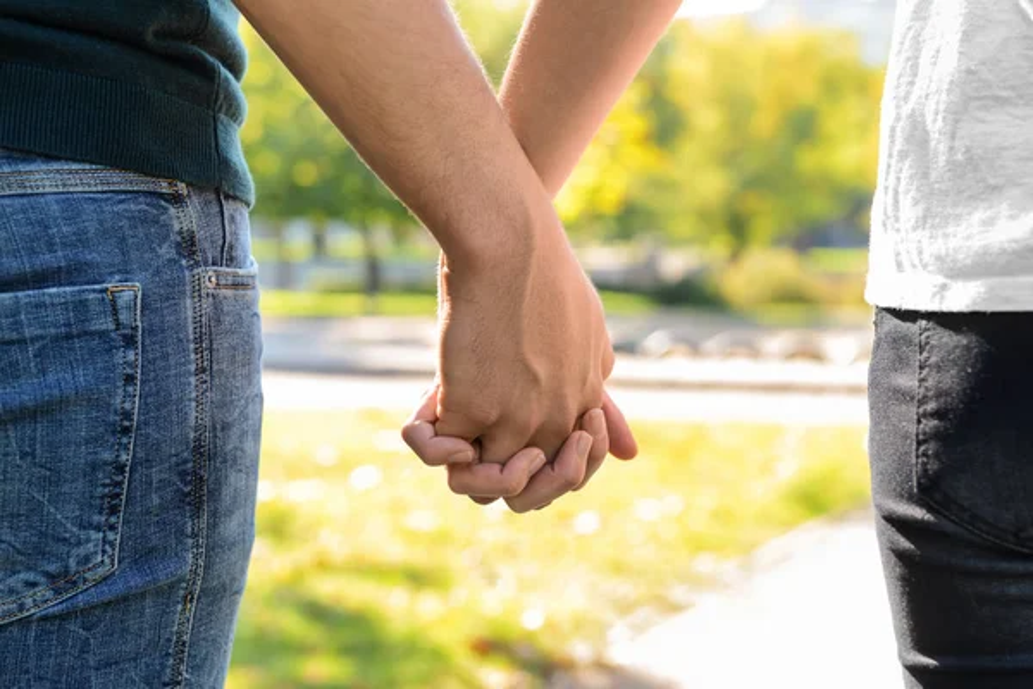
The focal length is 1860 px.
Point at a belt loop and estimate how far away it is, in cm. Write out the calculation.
Pixel: (224, 229)
Edge pixels: (221, 190), (226, 264)
Size in the image = sqrt((226 - 221)**2 + (264 - 190)**2) = 74 px
Actual size ~ 4.5 cm
Depth = focal length * actual size / size in the image = 1860 * 4.5 / 74 = 113.1 cm
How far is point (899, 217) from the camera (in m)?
1.127
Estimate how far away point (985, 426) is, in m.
1.107
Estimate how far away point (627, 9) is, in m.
1.221
